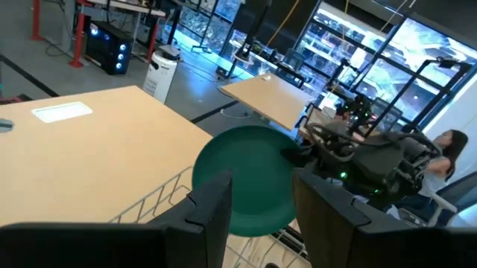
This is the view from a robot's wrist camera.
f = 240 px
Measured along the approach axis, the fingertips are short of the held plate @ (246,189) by 36.7 centimetres.
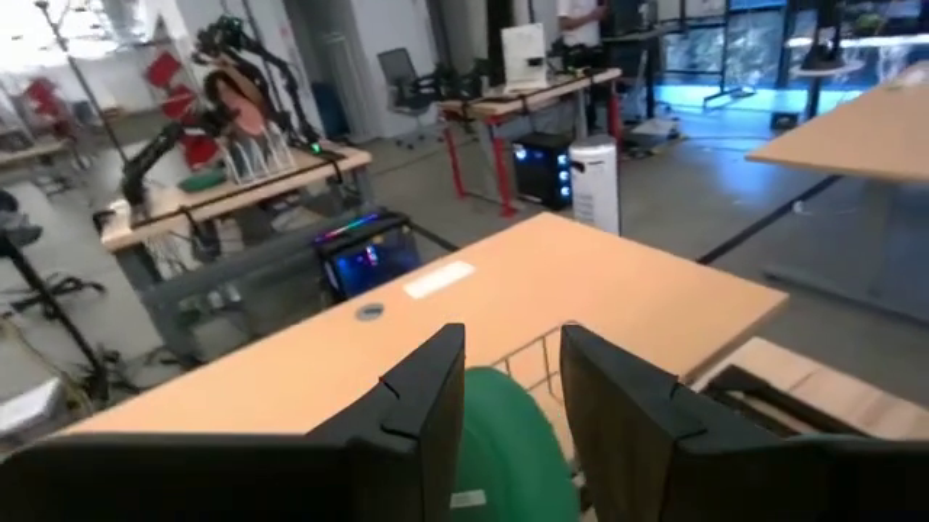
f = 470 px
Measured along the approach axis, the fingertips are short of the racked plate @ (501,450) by 23.3 centimetres.
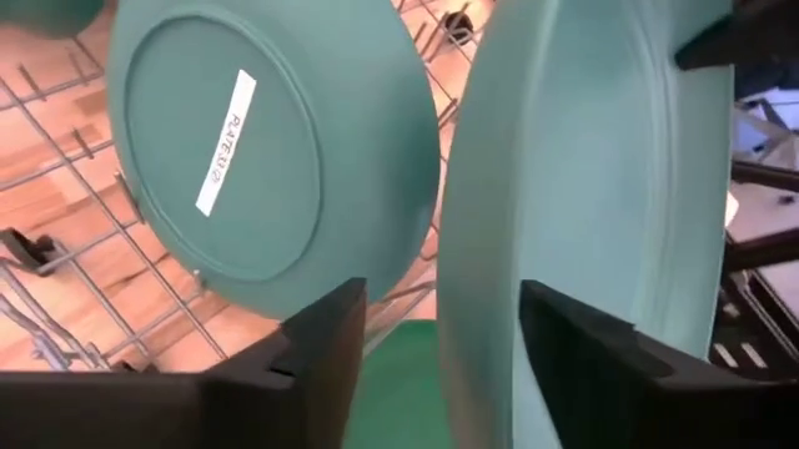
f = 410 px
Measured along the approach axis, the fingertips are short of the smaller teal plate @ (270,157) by 12.0 centimetres.
